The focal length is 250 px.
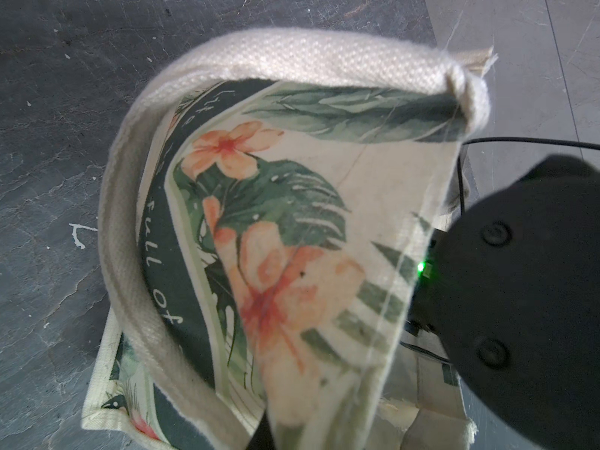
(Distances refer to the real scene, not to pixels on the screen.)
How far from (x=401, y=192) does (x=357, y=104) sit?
0.103 ft

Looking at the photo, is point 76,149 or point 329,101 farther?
point 76,149

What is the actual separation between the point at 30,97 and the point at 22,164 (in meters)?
0.060

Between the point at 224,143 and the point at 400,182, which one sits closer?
the point at 400,182

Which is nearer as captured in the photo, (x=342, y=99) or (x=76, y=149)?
(x=342, y=99)

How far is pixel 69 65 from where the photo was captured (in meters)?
0.253

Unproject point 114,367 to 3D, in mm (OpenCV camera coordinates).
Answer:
(-169, 122, 238)

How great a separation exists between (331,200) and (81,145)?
0.989ft

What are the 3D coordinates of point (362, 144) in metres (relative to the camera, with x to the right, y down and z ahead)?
(0.018, -0.022, 0.071)

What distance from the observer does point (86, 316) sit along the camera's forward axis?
0.249 meters

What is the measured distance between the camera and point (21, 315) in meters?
0.228

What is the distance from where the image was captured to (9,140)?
0.230m

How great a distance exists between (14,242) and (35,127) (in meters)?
0.100

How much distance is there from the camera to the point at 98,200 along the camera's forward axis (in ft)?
0.847

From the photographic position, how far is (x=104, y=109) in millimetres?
265

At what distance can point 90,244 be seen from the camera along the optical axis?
25.3cm

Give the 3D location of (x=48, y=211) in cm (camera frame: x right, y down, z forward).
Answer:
(-23.5, -1.2, 24.0)

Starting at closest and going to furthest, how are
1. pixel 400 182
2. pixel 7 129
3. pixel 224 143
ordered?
pixel 400 182, pixel 224 143, pixel 7 129

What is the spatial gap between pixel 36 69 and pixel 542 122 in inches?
33.96

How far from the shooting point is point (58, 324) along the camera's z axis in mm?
239

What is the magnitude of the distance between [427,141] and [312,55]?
40 mm

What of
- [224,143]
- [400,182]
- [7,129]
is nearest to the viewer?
[400,182]

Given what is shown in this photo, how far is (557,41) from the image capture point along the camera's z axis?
19.13 inches
